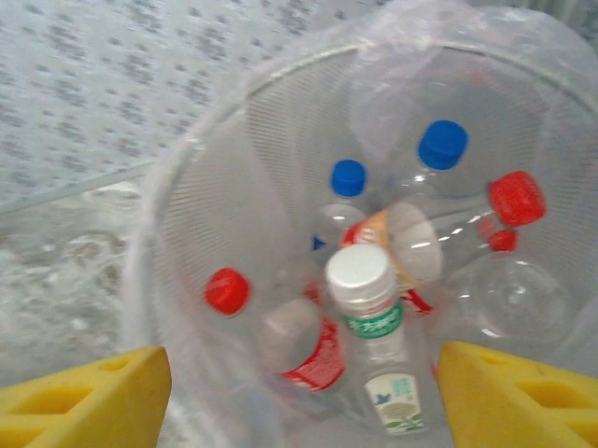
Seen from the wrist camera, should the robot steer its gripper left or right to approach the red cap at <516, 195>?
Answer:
Right
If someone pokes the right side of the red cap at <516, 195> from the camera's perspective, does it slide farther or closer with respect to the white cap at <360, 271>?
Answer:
Closer
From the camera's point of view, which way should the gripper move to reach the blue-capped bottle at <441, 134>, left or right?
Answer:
Right
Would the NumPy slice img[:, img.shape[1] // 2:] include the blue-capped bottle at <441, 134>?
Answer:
Yes
